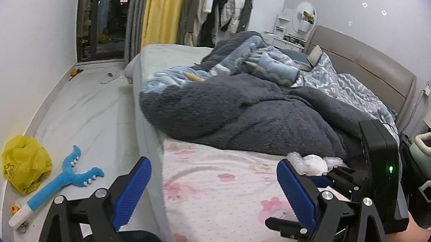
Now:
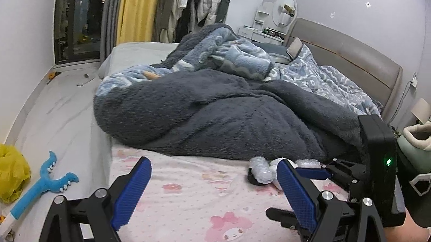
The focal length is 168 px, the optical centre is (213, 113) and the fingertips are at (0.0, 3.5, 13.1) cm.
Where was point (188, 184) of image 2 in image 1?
[239, 174]
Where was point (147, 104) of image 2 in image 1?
[205, 102]
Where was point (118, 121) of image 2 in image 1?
[175, 115]
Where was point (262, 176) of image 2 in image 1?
[299, 168]
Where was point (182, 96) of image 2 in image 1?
[234, 97]
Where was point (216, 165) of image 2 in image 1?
[259, 158]
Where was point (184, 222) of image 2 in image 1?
[239, 206]
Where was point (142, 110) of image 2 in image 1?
[200, 107]
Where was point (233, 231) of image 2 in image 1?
[279, 213]
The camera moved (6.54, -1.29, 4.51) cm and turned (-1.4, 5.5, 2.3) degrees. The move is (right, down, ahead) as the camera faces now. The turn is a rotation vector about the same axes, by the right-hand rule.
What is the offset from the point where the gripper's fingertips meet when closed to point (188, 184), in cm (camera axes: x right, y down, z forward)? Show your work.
Match in image 1: (239, 174)
Lens distortion: too large to triangulate
Depth ≈ 25.4 cm
Right of the camera ≈ -4.0 cm
Down from the camera ≈ 11.6 cm
From the fingertips = (right, down, depth) - fingertips = (-4.0, 11.6, 25.4) - (0.0, 3.5, 13.1) = (-4.0, 8.1, 12.3) cm
Would closing now pinch that exact spot? no
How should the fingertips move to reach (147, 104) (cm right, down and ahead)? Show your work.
Match in image 1: (205, 102)
Lens distortion: too large to triangulate
Depth ≈ 26.8 cm
Right of the camera ≈ -11.1 cm
Down from the camera ≈ -1.6 cm
From the fingertips = (right, down, depth) - fingertips = (-11.1, -1.6, 26.8) - (0.0, 3.5, 13.1) = (-11.1, -5.1, 13.7) cm
Would closing now pinch that exact spot? no
